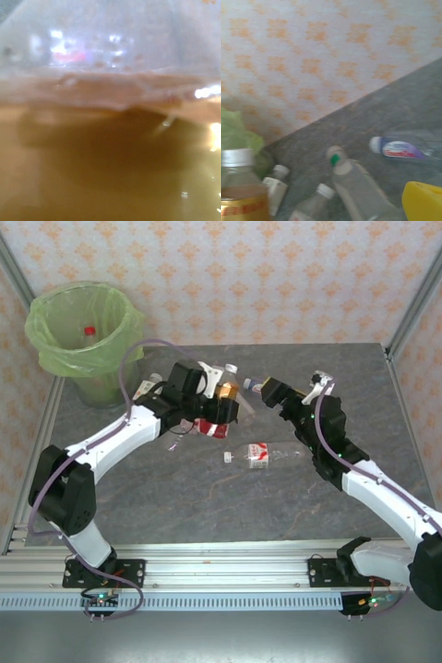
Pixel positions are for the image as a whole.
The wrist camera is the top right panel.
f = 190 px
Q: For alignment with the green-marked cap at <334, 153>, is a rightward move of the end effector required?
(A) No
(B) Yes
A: B
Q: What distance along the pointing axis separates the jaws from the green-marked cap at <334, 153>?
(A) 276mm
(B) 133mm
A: A
